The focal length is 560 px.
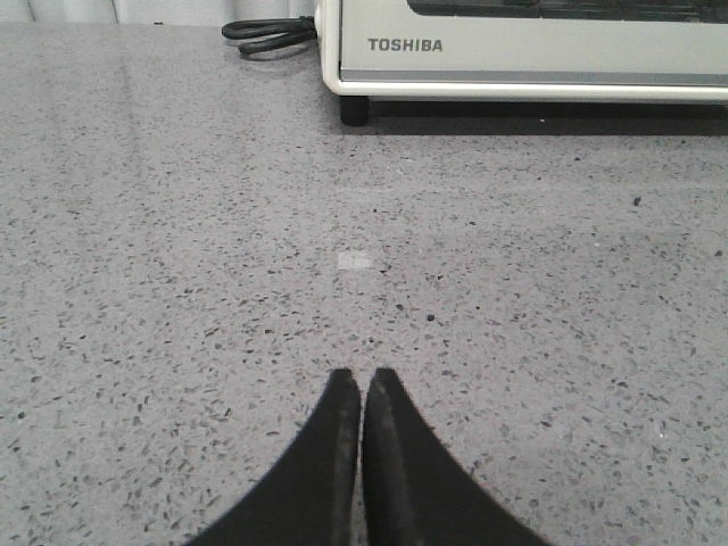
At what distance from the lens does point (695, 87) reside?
0.318 meters

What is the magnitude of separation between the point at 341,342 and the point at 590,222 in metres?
0.138

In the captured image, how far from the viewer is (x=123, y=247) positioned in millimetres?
233

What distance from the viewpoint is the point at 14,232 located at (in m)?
0.240

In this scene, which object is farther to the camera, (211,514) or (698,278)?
(698,278)

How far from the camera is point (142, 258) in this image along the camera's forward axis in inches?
8.94

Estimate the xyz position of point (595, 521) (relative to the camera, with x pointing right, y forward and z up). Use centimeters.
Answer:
(5.8, 14.3, -6.8)

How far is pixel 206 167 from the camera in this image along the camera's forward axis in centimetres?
29.5

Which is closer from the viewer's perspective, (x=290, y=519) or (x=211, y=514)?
(x=290, y=519)

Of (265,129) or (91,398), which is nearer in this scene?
(91,398)

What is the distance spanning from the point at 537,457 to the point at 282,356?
0.274 feet

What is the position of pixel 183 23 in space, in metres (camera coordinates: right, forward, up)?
(-0.176, 0.552, 0.222)

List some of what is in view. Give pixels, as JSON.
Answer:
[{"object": "black power cord", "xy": [266, 32]}]

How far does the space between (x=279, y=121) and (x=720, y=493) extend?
28.9cm

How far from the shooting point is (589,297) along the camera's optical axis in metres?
0.214

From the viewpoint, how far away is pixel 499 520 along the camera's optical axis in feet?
0.213

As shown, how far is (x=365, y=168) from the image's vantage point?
299mm

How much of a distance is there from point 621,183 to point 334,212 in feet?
0.494
